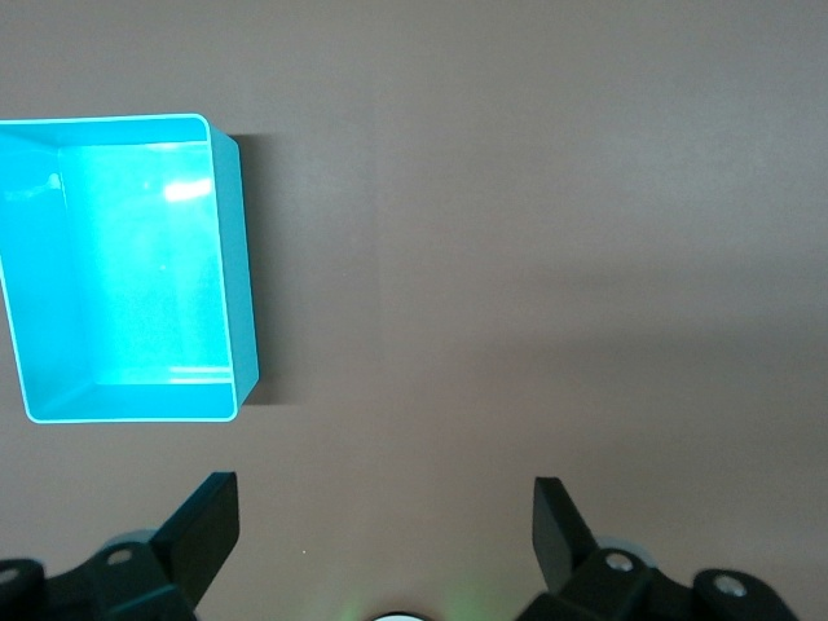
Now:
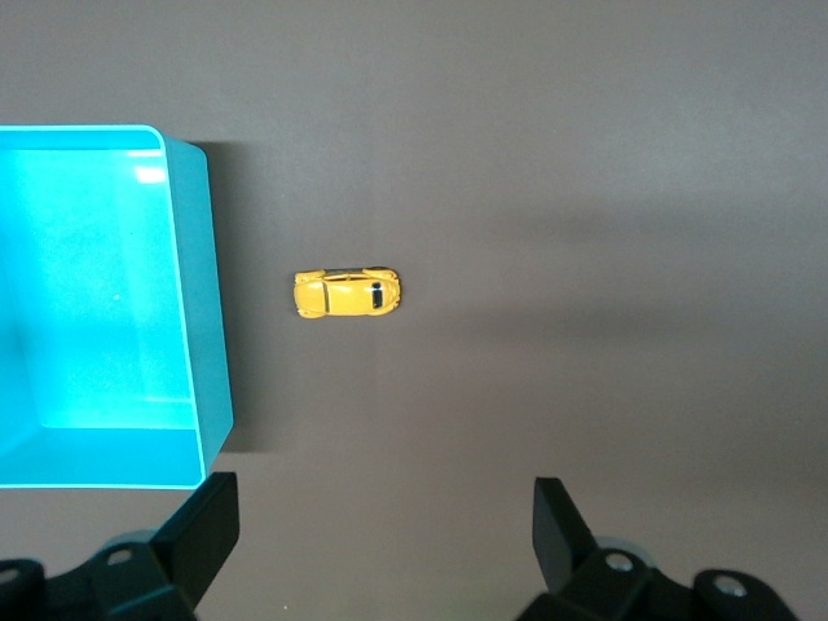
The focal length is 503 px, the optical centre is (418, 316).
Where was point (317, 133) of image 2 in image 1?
[331, 126]
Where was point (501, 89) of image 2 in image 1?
[481, 86]
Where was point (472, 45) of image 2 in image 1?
[457, 51]
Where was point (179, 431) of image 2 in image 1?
[214, 385]
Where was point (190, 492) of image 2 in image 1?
[220, 443]
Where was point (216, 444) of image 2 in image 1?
[245, 390]
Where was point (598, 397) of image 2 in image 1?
[576, 350]
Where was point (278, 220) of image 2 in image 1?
[298, 199]
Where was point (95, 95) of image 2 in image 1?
[150, 99]
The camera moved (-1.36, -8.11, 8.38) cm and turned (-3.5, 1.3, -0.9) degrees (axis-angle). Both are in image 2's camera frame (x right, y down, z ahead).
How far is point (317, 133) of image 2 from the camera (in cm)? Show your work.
In image 1: (331, 126)
Lens distortion: small
With the camera's turn undone = (331, 126) rotated by (3.5, -1.3, 0.9) degrees = (320, 88)
Disparity in y = 88 - 133 = -45 px
Pixels from centre = 88 - 316 = -228 px
Depth = (focal length * move down - pixels from centre * move ahead) / disparity = (503 * (-8.11) - (-228) * 8.38) / (-45) = (-4079.33 - (-1910.64)) / (-45) = -2168.69 / (-45) = 48.2 cm
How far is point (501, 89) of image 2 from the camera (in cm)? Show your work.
In image 1: (481, 86)
Lens distortion: small
With the camera's turn undone = (481, 86) rotated by (3.5, -1.3, 0.9) degrees = (475, 49)
Disparity in y = 49 - 89 = -40 px
Pixels from centre = 49 - 316 = -267 px
Depth = (focal length * move down - pixels from centre * move ahead) / disparity = (503 * (-8.11) - (-267) * 8.38) / (-40) = (-4079.33 - (-2237.46)) / (-40) = -1841.87 / (-40) = 46.0 cm
